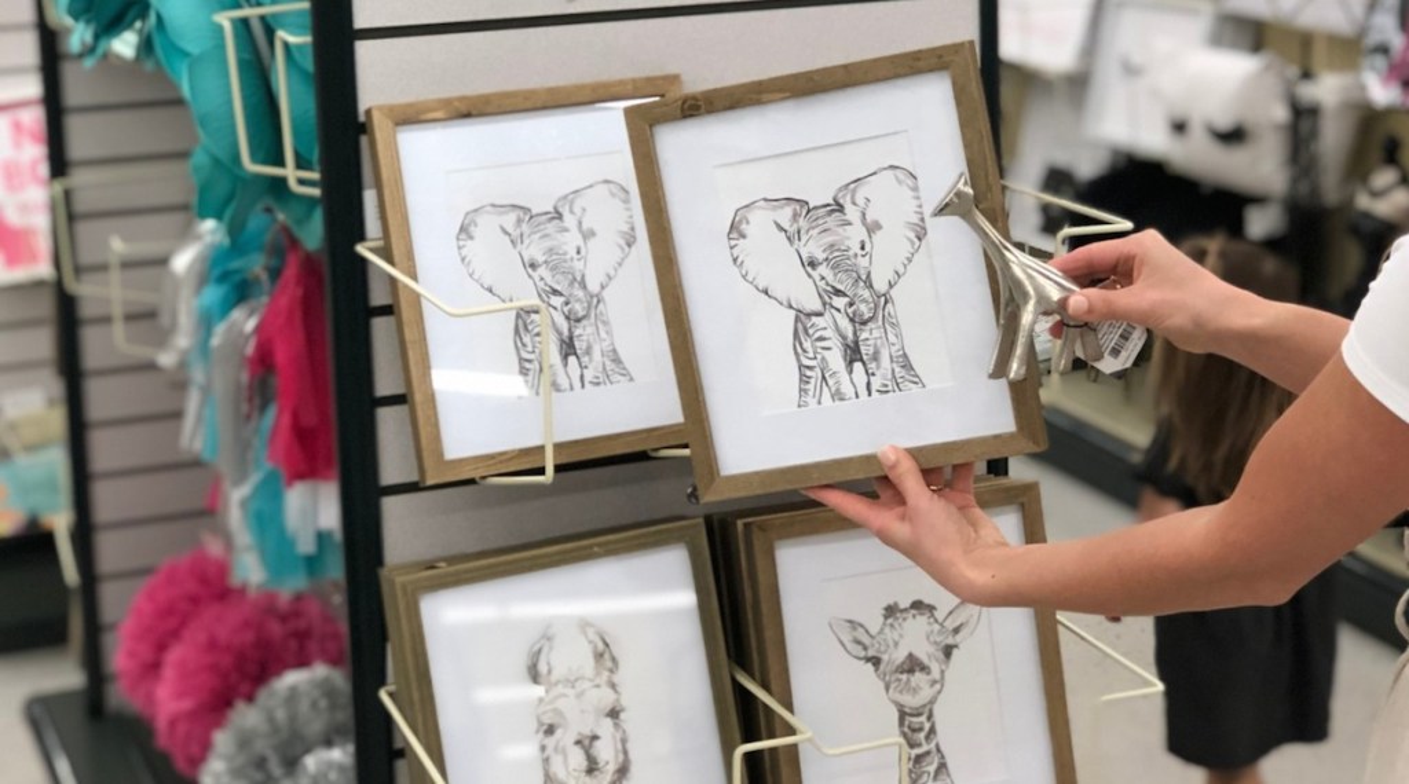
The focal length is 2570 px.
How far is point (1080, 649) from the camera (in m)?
2.310
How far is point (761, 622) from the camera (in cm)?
204.4
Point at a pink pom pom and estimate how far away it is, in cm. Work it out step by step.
Position in the image: (235, 665)
Opposite edges: (156, 729), (317, 601)
Size in the image = √((317 - 156)² + (729 - 601)²) = 206 px
True size ≈ 24.2 cm
Depth = focal length · true size / size in the image = 2570 · 24.2 / 206 = 301.9 cm
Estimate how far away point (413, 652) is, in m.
1.978
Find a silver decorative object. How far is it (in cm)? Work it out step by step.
Position in the image: (1021, 295)
Opposite edges: (955, 182), (1067, 370)
Size in the image = √((1067 - 955)² + (370 - 182)²) = 219 px
True size ≈ 16.4 cm
Depth = focal length · true size / size in the image = 2570 · 16.4 / 219 = 192.5 cm
